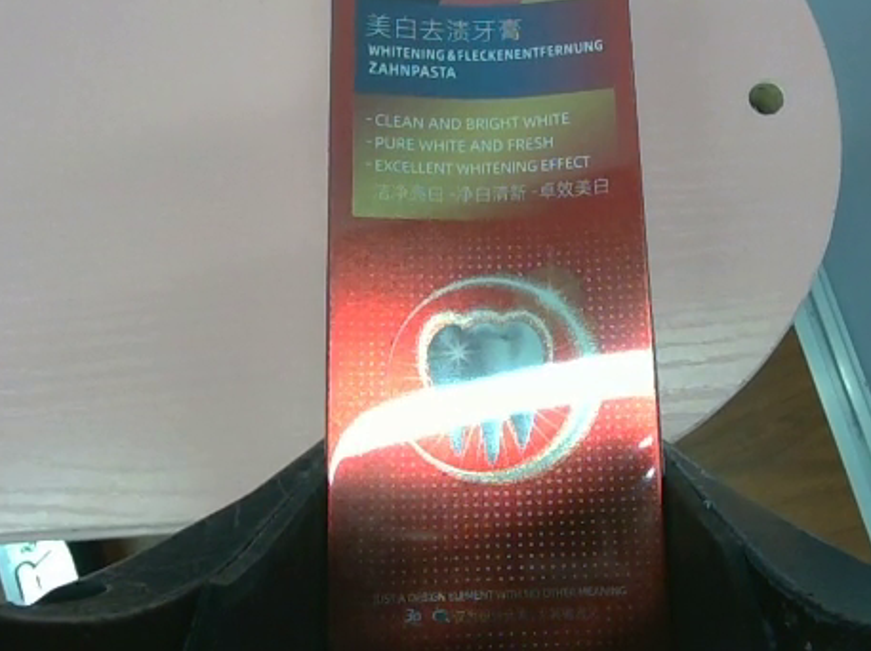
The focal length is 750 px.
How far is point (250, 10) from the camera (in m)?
0.181
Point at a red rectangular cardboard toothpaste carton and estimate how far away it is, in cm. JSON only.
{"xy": [498, 545], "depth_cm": 11.8}
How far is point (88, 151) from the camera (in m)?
0.173
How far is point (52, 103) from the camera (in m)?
0.176
